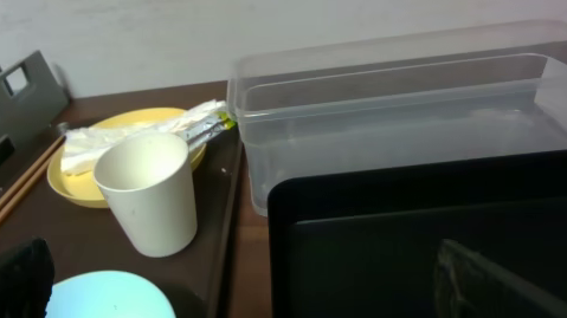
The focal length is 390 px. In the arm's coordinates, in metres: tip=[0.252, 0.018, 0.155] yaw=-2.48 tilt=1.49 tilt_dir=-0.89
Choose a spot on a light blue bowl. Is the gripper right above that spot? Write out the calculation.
Light blue bowl: pixel (103, 312)
Where the gripper would land: below the image
Offset right in the image ≈ -0.118 m
Offset up in the image ≈ 0.097 m
Image right, in the arm's axes = (cos(yaw), sin(yaw)) = (cos(-2.48), sin(-2.48)) = (-0.789, -0.614)
Image up, in the arm's axes = (-sin(yaw), cos(yaw)) = (0.614, -0.789)
Move = offset right · image right + offset up · image up = -0.118 · (-0.789, -0.614) + 0.097 · (0.614, -0.789) = (0.153, -0.004) m
New position = tip + move = (0.252, 0.018) + (0.153, -0.004) = (0.405, 0.014) m
Distance to move = √(0.153² + (-0.004)²) = 0.153 m
Lined up (within 0.02 m)? 0.153 ≥ 0.02, so no
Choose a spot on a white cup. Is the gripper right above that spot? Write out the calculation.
White cup: pixel (149, 193)
Where the gripper would land: below the image
Offset right in the image ≈ -0.079 m
Offset up in the image ≈ 0.148 m
Image right, in the arm's axes = (cos(yaw), sin(yaw)) = (cos(-2.48), sin(-2.48)) = (-0.789, -0.614)
Image up, in the arm's axes = (-sin(yaw), cos(yaw)) = (0.614, -0.789)
Move = offset right · image right + offset up · image up = -0.079 · (-0.789, -0.614) + 0.148 · (0.614, -0.789) = (0.153, -0.068) m
New position = tip + move = (0.252, 0.018) + (0.153, -0.068) = (0.405, -0.050) m
Distance to move = √(0.153² + (-0.068)²) = 0.167 m
Lined up (within 0.02 m)? 0.167 ≥ 0.02, so no
